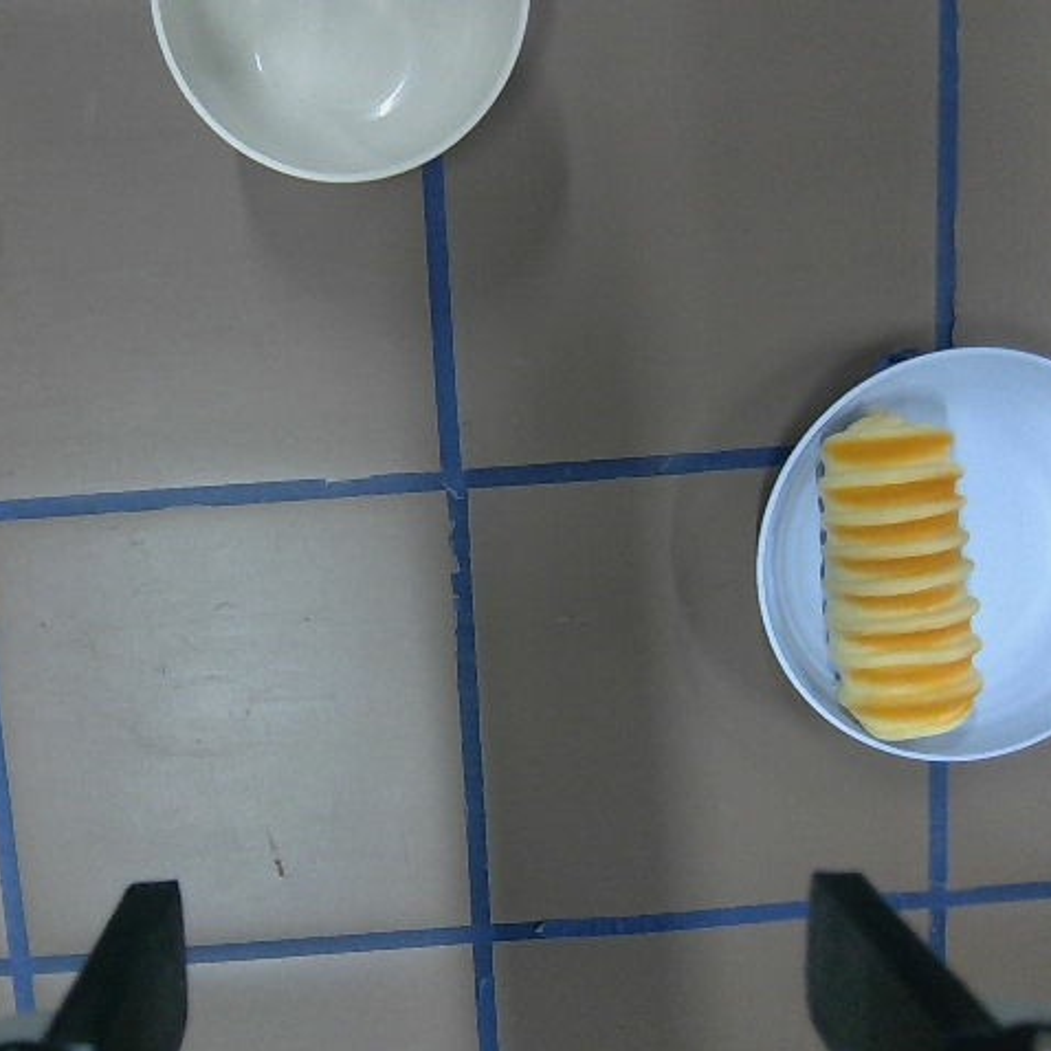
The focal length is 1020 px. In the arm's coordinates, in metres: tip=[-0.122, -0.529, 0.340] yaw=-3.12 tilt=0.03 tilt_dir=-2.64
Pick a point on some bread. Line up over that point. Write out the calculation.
Bread: pixel (898, 574)
Where the gripper would land: (423, 578)
Error right in the image ~ 0.214 m
Error up in the image ~ 0.003 m
Image right, in the arm's axes = (cos(yaw), sin(yaw)) = (cos(-3.12), sin(-3.12)) = (-1.000, -0.022)
Image up, in the arm's axes = (-sin(yaw), cos(yaw)) = (0.022, -1.000)
Move = error right * image right + error up * image up = 0.214 * (-1.000, -0.022) + 0.003 * (0.022, -1.000) = (-0.214, -0.008) m
New position = tip + move = (-0.122, -0.529) + (-0.214, -0.008) = (-0.336, -0.537) m
Length of the move = sqrt((-0.214)**2 + (-0.008)**2) = 0.214 m
Lined up before moving (within 0.02 m)? 0.214 >= 0.02, so no
